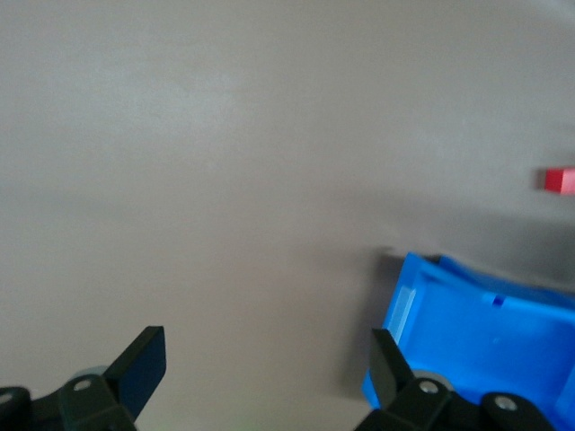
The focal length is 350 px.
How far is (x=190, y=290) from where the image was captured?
22.49 inches

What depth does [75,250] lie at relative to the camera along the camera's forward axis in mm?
555

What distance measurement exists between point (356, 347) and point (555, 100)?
1.628 ft

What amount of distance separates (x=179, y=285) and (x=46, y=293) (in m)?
0.222

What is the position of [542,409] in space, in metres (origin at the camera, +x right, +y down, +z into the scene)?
(0.449, 0.340, 0.617)

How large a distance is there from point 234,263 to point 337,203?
19.2cm

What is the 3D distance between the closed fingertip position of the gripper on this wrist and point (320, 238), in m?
0.399

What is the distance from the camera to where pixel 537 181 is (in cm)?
54.2

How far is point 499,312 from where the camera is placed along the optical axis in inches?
23.01

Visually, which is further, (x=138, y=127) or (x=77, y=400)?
(x=138, y=127)

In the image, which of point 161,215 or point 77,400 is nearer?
point 77,400

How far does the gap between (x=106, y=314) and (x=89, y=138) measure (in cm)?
28.7

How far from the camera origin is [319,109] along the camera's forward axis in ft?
1.715

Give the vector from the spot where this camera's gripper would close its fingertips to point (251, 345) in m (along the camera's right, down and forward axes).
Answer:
(-0.056, 0.151, 0.424)

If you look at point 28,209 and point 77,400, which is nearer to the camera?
point 77,400

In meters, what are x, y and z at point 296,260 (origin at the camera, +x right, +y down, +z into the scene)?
(0.011, 0.067, 0.564)

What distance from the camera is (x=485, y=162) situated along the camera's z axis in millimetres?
539

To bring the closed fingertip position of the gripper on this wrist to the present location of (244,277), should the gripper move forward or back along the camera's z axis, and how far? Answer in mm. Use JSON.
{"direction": "forward", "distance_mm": 404}

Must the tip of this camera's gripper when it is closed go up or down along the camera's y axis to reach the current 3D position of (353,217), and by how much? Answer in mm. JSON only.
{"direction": "up", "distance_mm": 65}

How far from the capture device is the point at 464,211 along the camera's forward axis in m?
0.551

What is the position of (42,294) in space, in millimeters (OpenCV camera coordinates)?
(-410, 125, 572)

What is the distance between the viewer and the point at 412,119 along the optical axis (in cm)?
53.1

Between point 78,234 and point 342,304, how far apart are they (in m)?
0.440

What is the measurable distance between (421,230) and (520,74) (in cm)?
27.3

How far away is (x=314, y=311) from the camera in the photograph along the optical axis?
22.72 inches
